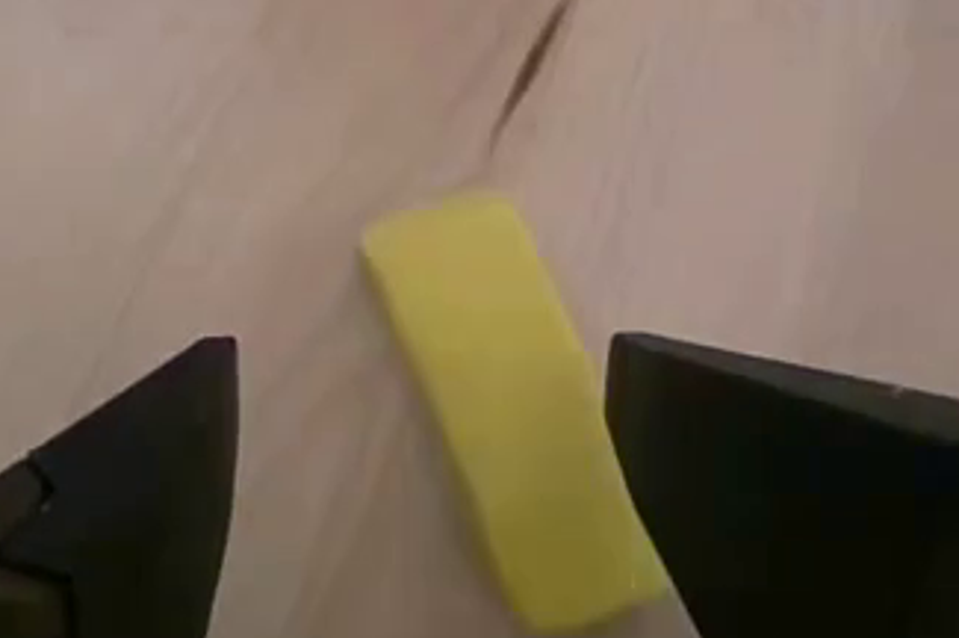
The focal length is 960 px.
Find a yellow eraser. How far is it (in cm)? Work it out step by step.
Position in the image: (482, 326)
Edge pixels: (435, 206), (605, 615)
Apparent span = sqrt((605 - 435)^2 + (615 - 206)^2) = 443 px
Actual span: about 5.8 cm
Distance from the camera = focal length * actual span / apparent span = 960 * 5.8 / 443 = 12.6 cm
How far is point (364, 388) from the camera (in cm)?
13.5
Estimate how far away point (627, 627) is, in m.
0.122
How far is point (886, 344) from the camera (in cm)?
13.4
